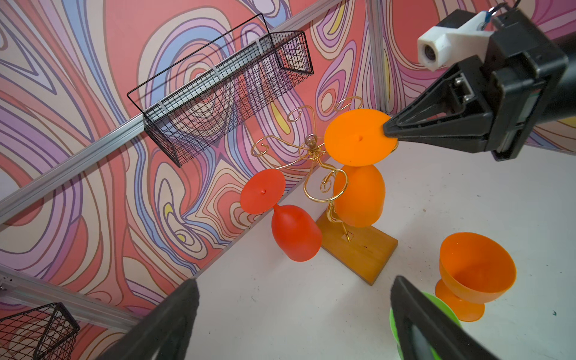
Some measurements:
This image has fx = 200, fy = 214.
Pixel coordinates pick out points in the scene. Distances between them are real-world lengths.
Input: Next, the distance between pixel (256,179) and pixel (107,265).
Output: 22.0 inches
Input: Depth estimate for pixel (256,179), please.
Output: 12.6 inches
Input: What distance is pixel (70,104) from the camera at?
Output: 16.4 inches
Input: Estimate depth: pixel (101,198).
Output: 19.7 inches
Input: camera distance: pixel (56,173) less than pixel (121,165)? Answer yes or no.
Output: Yes
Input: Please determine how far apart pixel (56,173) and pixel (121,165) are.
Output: 4.2 inches
